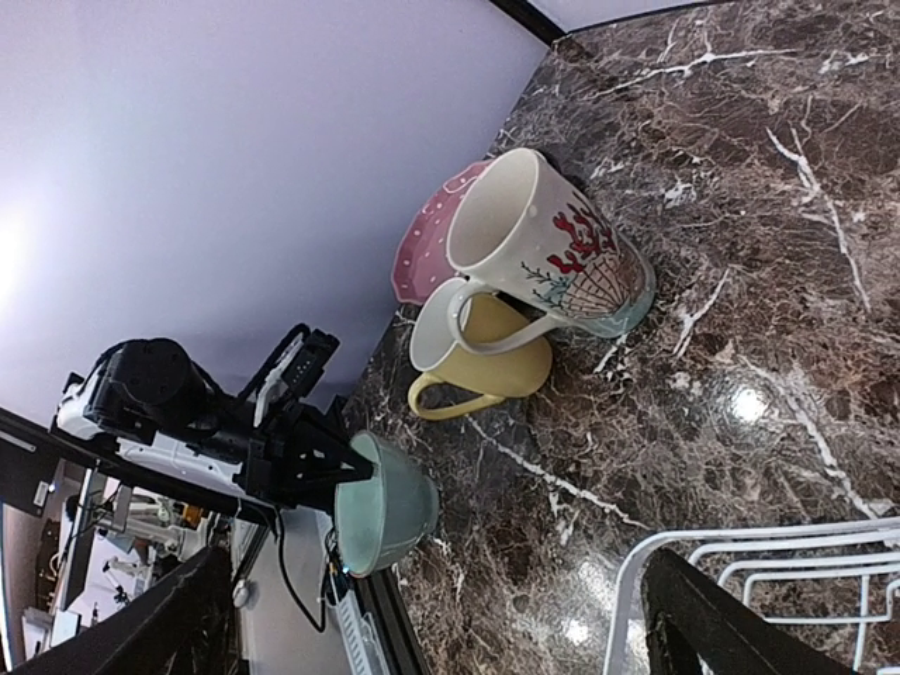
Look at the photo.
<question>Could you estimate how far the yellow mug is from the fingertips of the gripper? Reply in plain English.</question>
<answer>Looks like 29.2cm.</answer>
